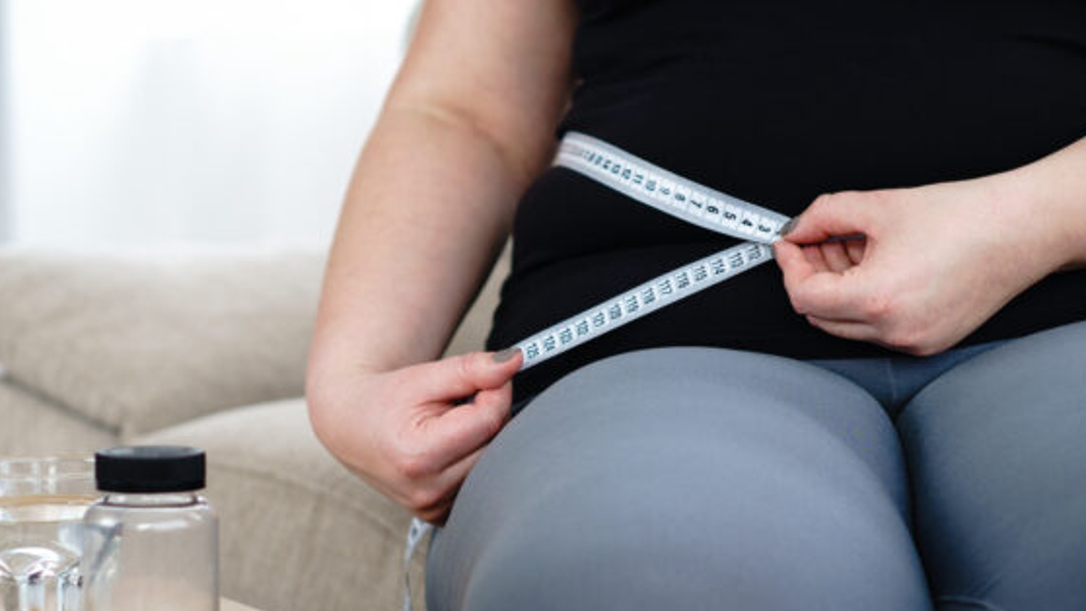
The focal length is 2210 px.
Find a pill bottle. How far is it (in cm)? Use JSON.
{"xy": [150, 576], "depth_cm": 91.3}
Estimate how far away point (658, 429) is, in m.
0.875
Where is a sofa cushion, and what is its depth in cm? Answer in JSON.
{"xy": [144, 325], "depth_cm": 186.7}
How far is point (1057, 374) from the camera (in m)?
0.943
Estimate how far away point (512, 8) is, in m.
1.316
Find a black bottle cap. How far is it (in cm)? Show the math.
Location: (150, 469)
Endpoints: (96, 469), (203, 467)
Apparent size = √((203 - 96)² + (469 - 467)²) = 107 px
Physical size ≈ 4.3 cm
Distance from the camera = focal length × physical size / apparent size = 2210 × 4.3 / 107 = 88.8 cm
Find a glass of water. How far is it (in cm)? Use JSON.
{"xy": [26, 559], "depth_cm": 97.8}
